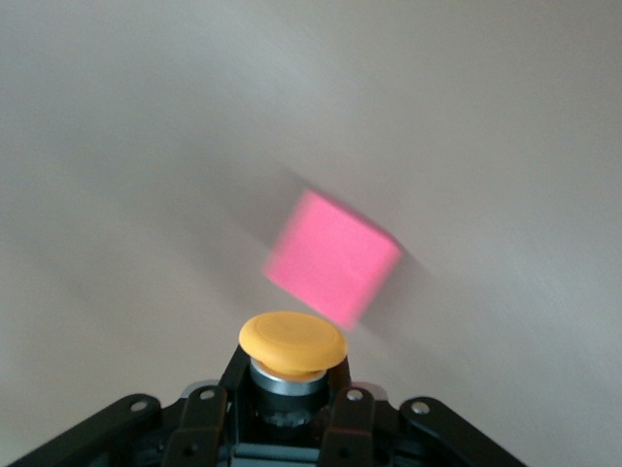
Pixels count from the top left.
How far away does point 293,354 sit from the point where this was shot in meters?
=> 0.124 m
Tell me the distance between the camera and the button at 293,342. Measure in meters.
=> 0.129 m
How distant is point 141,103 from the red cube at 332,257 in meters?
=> 0.201 m
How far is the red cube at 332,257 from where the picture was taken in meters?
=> 0.219 m
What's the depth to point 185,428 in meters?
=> 0.096 m
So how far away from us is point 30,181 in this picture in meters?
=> 0.318 m
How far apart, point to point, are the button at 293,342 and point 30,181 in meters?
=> 0.313 m
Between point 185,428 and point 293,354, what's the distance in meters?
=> 0.040 m
